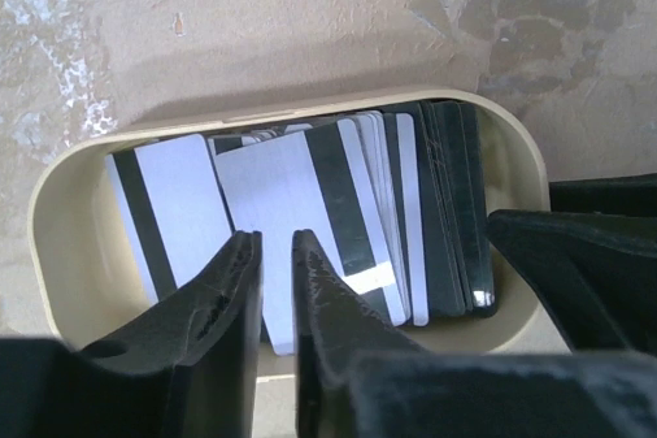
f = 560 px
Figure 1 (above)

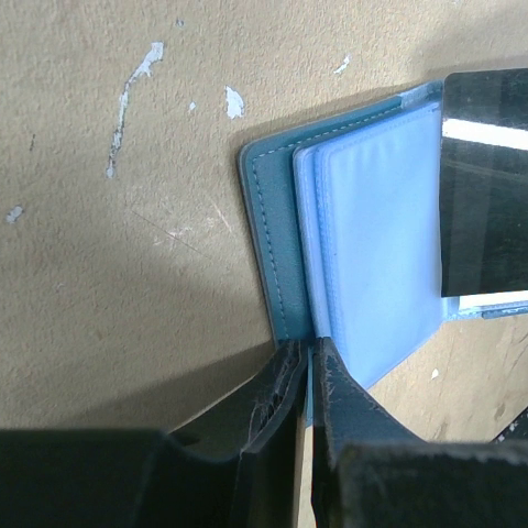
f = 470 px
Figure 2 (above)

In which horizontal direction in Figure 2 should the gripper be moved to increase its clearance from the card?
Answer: left
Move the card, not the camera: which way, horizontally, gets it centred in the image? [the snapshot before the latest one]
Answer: right
